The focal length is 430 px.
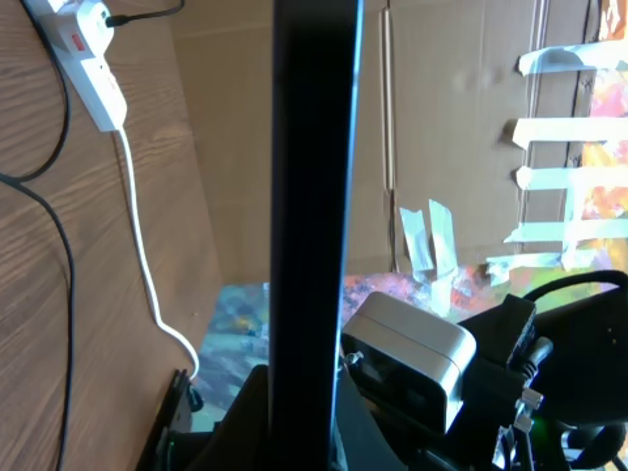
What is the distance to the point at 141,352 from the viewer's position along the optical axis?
0.58 meters

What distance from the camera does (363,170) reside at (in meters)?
0.98

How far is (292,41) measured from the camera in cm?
4.8

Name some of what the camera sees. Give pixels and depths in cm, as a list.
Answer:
- phone (313, 196): 5.3 cm
- strip (88, 59): 45.9 cm

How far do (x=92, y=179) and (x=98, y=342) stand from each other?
0.635 ft

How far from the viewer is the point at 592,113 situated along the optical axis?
95.3cm

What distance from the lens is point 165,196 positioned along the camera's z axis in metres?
0.73

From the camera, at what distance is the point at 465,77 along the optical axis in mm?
911

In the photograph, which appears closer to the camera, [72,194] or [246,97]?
[72,194]

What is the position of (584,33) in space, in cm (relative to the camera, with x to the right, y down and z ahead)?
(53.8, -40.4, 88.6)

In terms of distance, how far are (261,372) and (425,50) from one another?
92.7 cm

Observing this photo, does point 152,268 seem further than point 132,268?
Yes

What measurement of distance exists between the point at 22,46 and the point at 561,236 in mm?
1128

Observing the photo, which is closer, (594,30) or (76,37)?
(76,37)

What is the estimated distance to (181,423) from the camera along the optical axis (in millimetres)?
625

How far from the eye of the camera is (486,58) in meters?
0.90

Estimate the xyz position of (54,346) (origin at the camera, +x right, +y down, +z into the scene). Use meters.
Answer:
(-0.253, 0.108, 0.394)

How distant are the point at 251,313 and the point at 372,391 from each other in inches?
39.07
